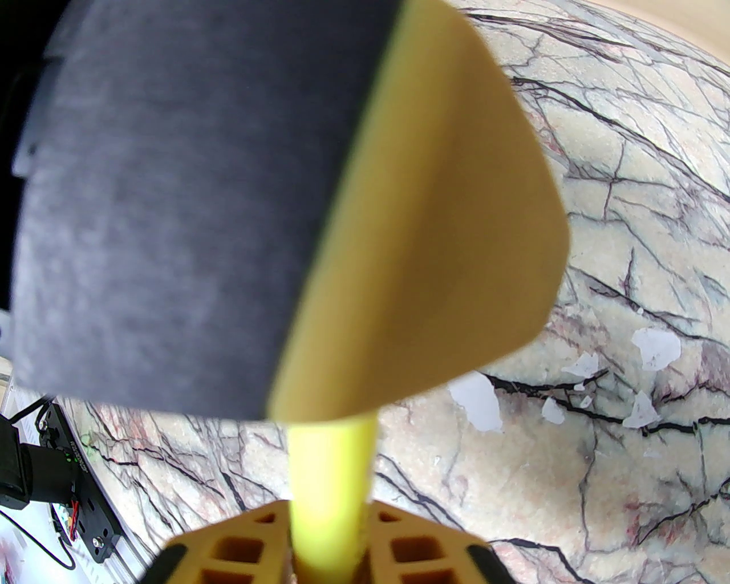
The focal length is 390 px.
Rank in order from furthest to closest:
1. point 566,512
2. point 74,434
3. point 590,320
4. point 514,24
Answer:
point 74,434, point 514,24, point 590,320, point 566,512

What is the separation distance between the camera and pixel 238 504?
0.22m

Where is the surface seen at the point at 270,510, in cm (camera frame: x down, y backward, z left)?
(4.9, -7.6, 1.3)

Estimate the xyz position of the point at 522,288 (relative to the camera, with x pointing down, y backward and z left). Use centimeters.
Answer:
(-0.1, -3.5, -2.0)

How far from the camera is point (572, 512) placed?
13.9 centimetres

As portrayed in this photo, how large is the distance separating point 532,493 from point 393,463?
80mm

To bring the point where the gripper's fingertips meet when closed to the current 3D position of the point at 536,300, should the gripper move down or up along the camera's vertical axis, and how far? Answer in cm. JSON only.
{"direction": "up", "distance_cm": 4.8}

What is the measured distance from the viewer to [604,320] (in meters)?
0.17

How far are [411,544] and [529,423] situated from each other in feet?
0.44

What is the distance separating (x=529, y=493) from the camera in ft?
0.51

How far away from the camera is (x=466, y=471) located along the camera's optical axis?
0.17 m

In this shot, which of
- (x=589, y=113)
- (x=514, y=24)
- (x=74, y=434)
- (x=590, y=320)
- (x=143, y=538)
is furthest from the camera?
(x=74, y=434)

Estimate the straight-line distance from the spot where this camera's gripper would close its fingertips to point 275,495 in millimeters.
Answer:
149

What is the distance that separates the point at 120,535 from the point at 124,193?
1.197ft

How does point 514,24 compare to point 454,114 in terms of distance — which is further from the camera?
point 514,24

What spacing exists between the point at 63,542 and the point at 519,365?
499 mm

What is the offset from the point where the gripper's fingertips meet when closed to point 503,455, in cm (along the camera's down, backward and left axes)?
(3.3, -7.8, -8.8)

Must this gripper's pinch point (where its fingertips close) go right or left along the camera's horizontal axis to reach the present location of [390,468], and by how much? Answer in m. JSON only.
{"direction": "right", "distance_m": 0.032}

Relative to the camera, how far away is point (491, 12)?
284mm

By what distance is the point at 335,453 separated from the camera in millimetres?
68

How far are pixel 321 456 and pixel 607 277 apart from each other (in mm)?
194

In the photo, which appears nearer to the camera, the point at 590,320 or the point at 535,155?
the point at 535,155

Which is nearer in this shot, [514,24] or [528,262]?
[528,262]

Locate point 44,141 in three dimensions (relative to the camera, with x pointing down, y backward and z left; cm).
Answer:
(-1.3, -2.4, 2.5)

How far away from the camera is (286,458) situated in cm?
22.0

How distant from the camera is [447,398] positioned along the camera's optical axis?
193 mm
